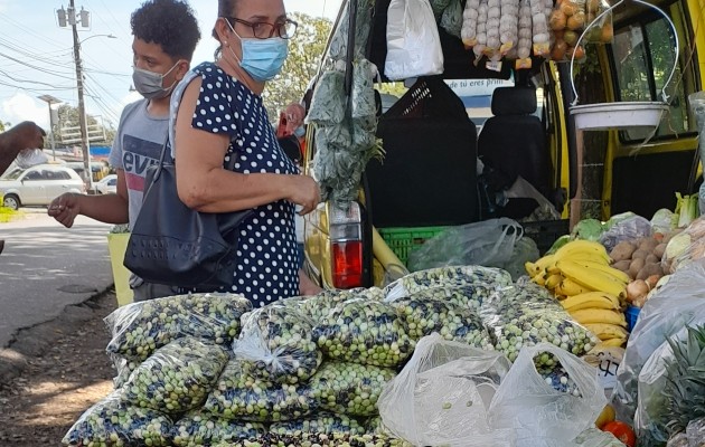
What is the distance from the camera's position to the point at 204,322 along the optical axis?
6.91 ft

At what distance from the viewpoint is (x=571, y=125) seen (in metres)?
5.71

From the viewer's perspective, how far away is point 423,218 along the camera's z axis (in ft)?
16.8

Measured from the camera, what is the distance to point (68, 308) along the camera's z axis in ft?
28.3

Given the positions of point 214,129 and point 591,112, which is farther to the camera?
point 591,112

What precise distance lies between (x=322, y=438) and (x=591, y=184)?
412 cm

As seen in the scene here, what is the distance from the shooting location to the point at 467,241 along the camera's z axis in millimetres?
4547

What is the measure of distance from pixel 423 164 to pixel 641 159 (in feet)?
5.07

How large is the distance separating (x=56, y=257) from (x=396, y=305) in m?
12.6

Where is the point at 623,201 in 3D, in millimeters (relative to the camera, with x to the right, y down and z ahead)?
(1981, -159, 5434)

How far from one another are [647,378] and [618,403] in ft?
1.14

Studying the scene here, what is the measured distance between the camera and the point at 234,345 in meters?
2.06

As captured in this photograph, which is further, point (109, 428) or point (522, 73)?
point (522, 73)

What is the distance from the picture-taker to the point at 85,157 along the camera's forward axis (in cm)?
3906

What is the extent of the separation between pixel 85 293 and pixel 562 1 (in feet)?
24.9

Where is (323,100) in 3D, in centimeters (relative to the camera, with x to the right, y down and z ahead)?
(-16, -67, 405)

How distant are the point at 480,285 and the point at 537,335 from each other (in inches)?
14.8

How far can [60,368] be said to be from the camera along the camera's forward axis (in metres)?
6.43

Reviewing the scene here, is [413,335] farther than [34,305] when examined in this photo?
No

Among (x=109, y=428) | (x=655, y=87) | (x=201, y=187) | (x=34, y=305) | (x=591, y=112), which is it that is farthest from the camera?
(x=34, y=305)

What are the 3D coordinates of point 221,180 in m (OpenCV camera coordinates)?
(-0.43, -0.14, 2.41)

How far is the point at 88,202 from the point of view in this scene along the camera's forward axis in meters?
3.57

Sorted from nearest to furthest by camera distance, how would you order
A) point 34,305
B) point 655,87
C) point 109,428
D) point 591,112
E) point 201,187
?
point 109,428
point 201,187
point 591,112
point 655,87
point 34,305
